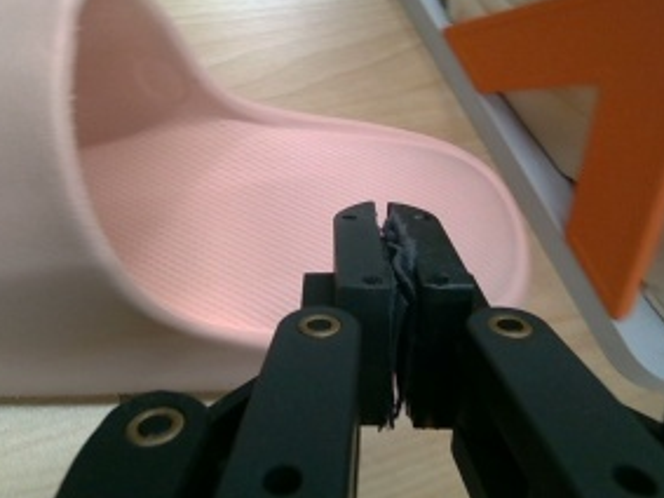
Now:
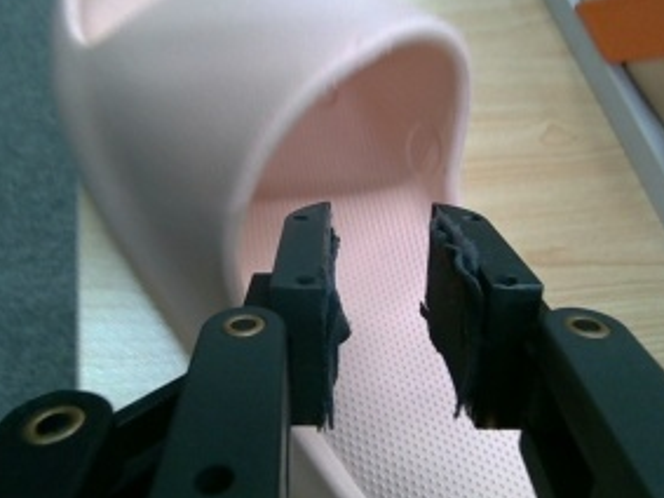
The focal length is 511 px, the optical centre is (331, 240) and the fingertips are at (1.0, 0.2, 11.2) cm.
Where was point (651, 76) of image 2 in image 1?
[528, 105]
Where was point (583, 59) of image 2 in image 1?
[457, 89]
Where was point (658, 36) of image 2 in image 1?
[524, 67]
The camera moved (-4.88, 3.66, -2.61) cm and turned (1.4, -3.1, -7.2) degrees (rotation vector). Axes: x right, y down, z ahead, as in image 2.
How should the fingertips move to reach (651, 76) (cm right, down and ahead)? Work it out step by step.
In image 1: (528, 105)
Lens distortion: small
Corrected for the turn = (528, 105) rotated by (-1.4, 3.1, 7.2) degrees = (574, 143)
Parallax in x = 574 - 651 = -77 px
Pixels from centre = 574 - 331 = 243 px
Depth = (focal length × move right - pixels from centre × move ahead) / parallax = (511 × (-4.88) - 243 × (-2.61)) / (-77) = (-2493.68 - (-634.23)) / (-77) = -1859.45 / (-77) = 24.1 cm
Right of the camera = (x - centre x) × depth / focal length = (651 - 331) × 24.1 / 511 = 15.1 cm
Down from the camera = (y - centre y) × depth / focal length = (76 - 240) × 24.1 / 511 = -7.7 cm
From the fingertips = (right, down, depth) - fingertips = (15.1, -7.7, 24.1) - (1.0, 0.2, 11.2) = (14.1, -7.9, 12.9) cm
Would the fingertips close on that exact spot? no
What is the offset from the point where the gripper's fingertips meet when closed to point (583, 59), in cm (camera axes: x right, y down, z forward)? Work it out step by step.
In image 1: (457, 89)
Lens distortion: small
Corrected for the turn = (457, 89) rotated by (-1.4, 3.1, 7.2) degrees = (503, 119)
Parallax in x = 503 - 583 = -80 px
Pixels from centre = 503 - 331 = 172 px
Depth = (focal length × move right - pixels from centre × move ahead) / parallax = (511 × (-4.88) - 172 × (-2.61)) / (-80) = (-2493.68 - (-448.92)) / (-80) = -2044.76 / (-80) = 25.6 cm
Right of the camera = (x - centre x) × depth / focal length = (583 - 331) × 25.6 / 511 = 12.6 cm
Down from the camera = (y - centre y) × depth / focal length = (59 - 240) × 25.6 / 511 = -9.1 cm
From the fingertips = (right, down, depth) - fingertips = (12.6, -9.1, 25.6) - (1.0, 0.2, 11.2) = (11.6, -9.3, 14.4) cm
Would the fingertips close on that exact spot? no
